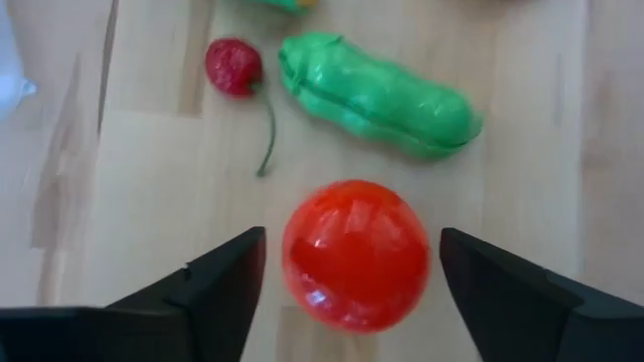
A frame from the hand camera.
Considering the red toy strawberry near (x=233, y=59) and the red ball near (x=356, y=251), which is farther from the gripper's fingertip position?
the red toy strawberry
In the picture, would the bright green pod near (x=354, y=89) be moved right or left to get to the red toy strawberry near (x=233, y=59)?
left
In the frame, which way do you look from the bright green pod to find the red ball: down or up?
down
